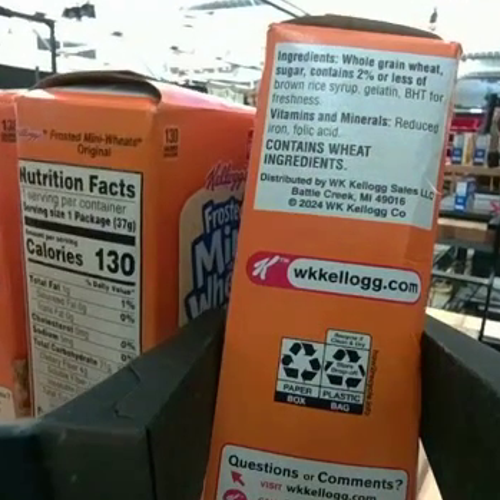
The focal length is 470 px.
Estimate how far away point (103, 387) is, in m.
0.07
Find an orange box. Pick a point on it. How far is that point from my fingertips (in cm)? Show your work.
Where the fingertips would meet: pixel (318, 331), depth ≈ 11.0 cm
Orange box: pixel (315, 439), depth ≈ 8.9 cm
Forward = object depth − fingertip depth = 8.9 − 11.0 = -2.1 cm
Right of the fingertips ≈ -0.2 cm
Down from the fingertips ≈ 1.7 cm
Total distance = √(forward² + right² + down²) = √((-2.1)² + (-0.2)² + 1.7²) = 2.7 cm
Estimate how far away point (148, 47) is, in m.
5.03
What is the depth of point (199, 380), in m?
0.08
